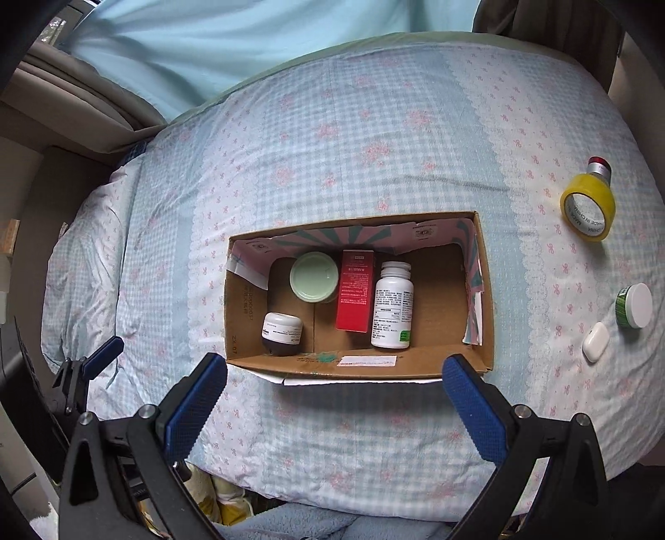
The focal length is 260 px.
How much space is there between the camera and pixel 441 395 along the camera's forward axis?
0.979 feet

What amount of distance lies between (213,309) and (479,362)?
432 millimetres

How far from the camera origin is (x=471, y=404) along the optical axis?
0.267 feet

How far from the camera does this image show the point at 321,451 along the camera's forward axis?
33.3 centimetres

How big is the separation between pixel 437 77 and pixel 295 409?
0.66m

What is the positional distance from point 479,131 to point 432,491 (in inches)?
22.63

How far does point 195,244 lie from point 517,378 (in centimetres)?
61.9

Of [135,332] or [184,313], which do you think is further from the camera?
[135,332]

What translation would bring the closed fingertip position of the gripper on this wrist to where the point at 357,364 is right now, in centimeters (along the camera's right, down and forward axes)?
(2.6, 5.2, 14.3)

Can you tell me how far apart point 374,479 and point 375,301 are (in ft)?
0.91

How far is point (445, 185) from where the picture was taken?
329 millimetres

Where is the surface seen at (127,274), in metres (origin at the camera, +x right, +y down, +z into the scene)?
(-0.614, -0.031, 0.579)

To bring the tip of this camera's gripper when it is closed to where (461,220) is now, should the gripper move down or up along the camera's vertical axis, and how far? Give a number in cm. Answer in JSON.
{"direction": "up", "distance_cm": 10.5}

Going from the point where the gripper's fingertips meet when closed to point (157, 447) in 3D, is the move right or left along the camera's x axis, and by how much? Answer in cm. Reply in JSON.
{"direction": "left", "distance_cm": 5.4}

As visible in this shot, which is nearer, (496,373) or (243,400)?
(496,373)

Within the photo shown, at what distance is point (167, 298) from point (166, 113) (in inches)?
36.79

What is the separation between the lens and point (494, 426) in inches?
2.47

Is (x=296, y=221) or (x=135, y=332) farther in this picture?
(x=135, y=332)

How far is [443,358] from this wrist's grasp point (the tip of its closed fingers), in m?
0.18

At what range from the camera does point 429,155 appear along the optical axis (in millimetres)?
339

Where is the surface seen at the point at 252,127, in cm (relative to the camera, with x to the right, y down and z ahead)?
(-18.0, -35.3, 47.3)

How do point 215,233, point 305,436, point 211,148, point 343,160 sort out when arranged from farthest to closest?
point 211,148 > point 215,233 > point 343,160 > point 305,436

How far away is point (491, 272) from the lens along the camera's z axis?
0.30 metres

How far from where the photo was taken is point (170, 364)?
468 millimetres

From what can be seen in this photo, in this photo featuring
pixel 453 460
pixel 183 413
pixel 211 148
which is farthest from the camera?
pixel 211 148

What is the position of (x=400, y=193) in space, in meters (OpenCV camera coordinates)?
(0.100, -0.134, 0.351)

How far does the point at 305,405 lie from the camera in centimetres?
35.6
